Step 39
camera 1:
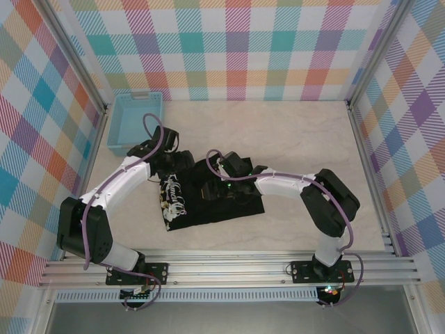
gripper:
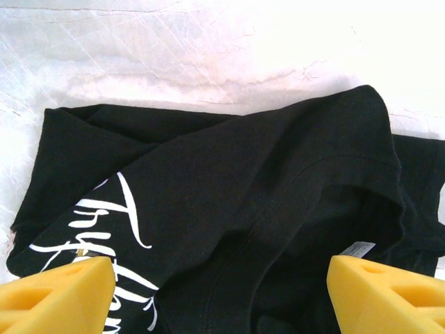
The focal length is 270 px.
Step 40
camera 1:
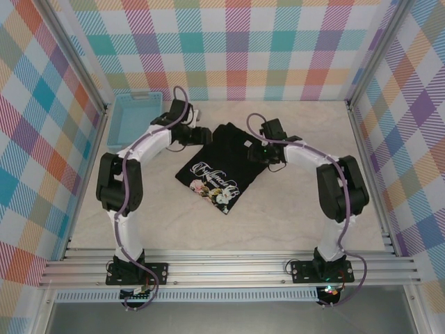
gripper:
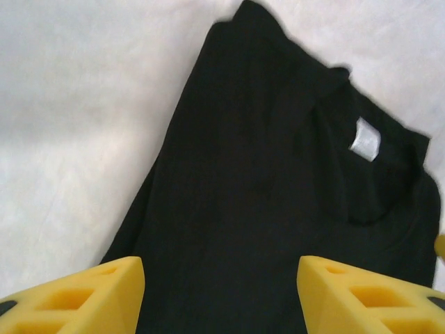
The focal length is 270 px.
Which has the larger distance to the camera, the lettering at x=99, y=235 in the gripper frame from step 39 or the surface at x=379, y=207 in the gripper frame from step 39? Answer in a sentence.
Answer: Between the lettering at x=99, y=235 in the gripper frame from step 39 and the surface at x=379, y=207 in the gripper frame from step 39, the greater distance from the camera belongs to the surface at x=379, y=207 in the gripper frame from step 39.
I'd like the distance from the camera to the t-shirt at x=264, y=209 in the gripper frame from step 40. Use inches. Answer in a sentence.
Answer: The picture puts the t-shirt at x=264, y=209 in the gripper frame from step 40 at a depth of 8.3 inches.
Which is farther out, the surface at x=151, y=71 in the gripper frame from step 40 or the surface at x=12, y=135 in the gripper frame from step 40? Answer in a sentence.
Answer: Between the surface at x=151, y=71 in the gripper frame from step 40 and the surface at x=12, y=135 in the gripper frame from step 40, the one lying at greater depth is the surface at x=151, y=71 in the gripper frame from step 40.
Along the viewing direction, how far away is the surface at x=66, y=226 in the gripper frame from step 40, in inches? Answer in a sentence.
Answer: The depth at the surface at x=66, y=226 in the gripper frame from step 40 is 6.6 inches.
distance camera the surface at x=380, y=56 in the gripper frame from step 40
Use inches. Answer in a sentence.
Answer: Looking through the camera, the surface at x=380, y=56 in the gripper frame from step 40 is about 11.2 inches away.
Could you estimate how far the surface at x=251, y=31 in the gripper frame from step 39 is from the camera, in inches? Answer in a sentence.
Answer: Seen from the camera, the surface at x=251, y=31 in the gripper frame from step 39 lies at a depth of 8.6 inches.
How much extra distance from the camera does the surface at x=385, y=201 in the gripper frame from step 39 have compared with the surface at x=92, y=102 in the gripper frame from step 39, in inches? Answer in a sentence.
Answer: The surface at x=385, y=201 in the gripper frame from step 39 sits deeper in the scene than the surface at x=92, y=102 in the gripper frame from step 39, by 2.0 inches.
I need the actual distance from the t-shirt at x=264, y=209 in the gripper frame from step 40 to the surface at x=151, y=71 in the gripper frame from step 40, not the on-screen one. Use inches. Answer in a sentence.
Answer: The estimated distance from the surface at x=151, y=71 in the gripper frame from step 40 to the t-shirt at x=264, y=209 in the gripper frame from step 40 is 5.2 inches.
